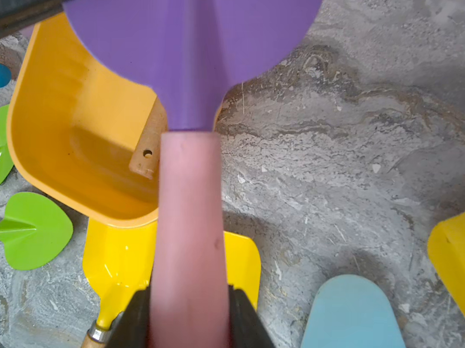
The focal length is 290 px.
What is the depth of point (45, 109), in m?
0.264
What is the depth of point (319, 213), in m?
0.214
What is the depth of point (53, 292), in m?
0.282
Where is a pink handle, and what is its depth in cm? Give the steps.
Pixel: (188, 234)
Opposite edges: (154, 266), (226, 266)
Size in the image = 226 - 154 = 72 px
Physical size: about 1.9 cm
Depth = focal length * physical size / size in the image = 290 * 1.9 / 72 = 7.7 cm
